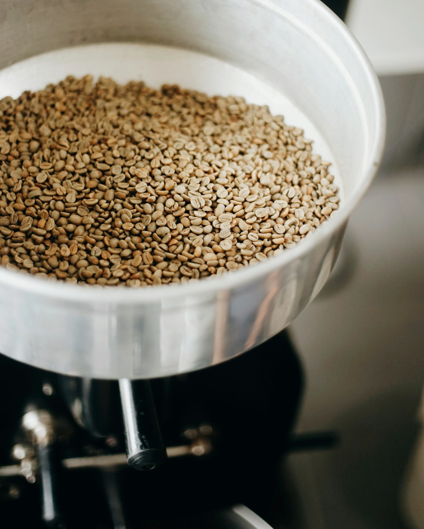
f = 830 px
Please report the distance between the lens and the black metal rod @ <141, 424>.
59.5 cm.
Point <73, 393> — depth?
68.4 cm.
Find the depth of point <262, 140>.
77.8 cm.
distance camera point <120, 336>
49.5 cm.
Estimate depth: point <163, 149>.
76.2 cm.
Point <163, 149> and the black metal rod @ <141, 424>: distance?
27.6 cm.
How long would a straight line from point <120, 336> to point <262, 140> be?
34.0 cm.
